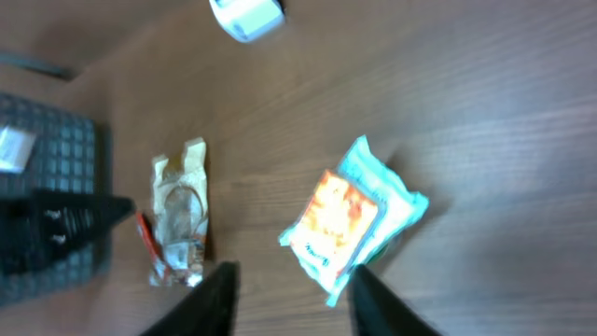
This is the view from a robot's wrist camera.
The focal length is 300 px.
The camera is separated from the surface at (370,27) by 37.3 cm.
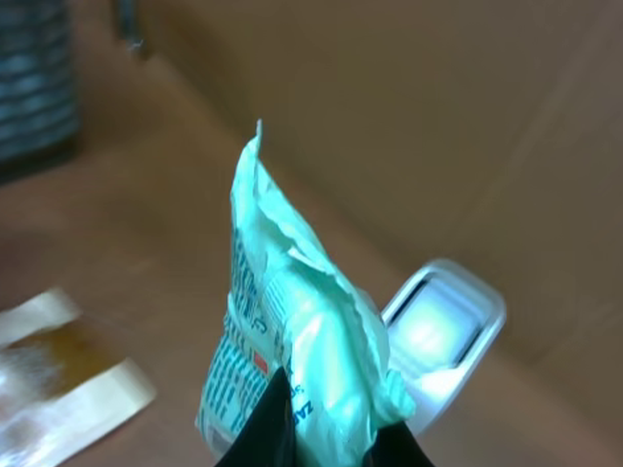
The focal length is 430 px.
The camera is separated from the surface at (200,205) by 53.7 cm.
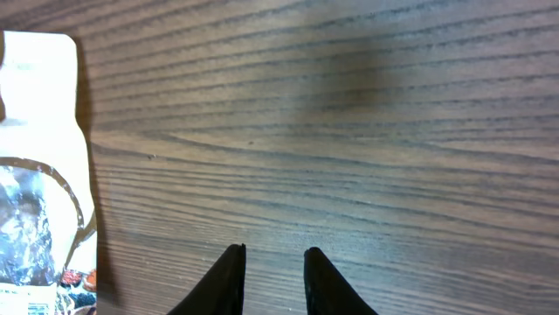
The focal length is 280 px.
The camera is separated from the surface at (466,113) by 12.5 cm.
